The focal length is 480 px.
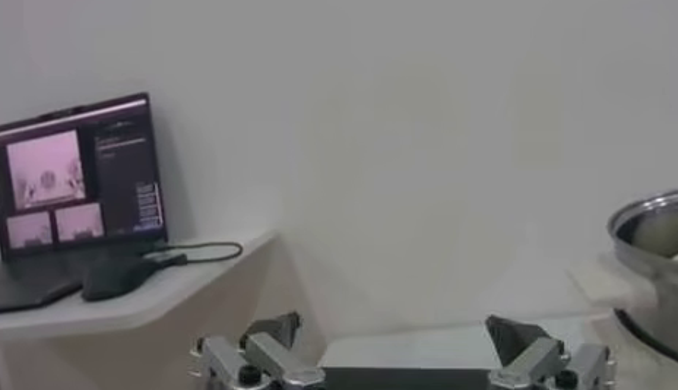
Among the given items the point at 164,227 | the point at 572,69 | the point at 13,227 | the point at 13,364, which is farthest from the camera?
the point at 13,364

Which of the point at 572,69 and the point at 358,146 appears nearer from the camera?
the point at 572,69

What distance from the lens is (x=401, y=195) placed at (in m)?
0.761

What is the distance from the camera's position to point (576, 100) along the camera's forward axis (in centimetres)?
67.0

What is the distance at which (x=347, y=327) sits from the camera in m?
0.818

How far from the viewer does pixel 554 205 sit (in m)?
0.698

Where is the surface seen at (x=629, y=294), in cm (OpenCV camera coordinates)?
(21.2, 7.3, 33.3)

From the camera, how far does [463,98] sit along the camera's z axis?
0.714m

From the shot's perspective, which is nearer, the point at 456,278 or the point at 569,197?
the point at 569,197

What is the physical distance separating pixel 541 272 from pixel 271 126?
0.490m

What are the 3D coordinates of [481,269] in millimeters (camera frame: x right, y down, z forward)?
(225, 118, 741)

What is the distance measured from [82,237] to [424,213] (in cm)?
59.6

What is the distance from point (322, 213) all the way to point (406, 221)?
0.141m

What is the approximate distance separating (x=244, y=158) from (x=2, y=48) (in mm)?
510

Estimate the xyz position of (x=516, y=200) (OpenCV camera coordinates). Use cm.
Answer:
(27.1, 0.9, 71.3)

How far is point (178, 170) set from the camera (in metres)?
0.862

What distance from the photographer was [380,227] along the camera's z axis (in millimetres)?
777

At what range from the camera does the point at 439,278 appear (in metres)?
0.761

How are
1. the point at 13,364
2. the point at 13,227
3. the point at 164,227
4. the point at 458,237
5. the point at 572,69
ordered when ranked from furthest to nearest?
the point at 13,364
the point at 13,227
the point at 164,227
the point at 458,237
the point at 572,69

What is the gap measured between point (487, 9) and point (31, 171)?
2.714 ft

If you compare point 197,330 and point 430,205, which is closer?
point 430,205

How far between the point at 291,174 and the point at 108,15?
421 mm

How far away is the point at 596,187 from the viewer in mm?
678
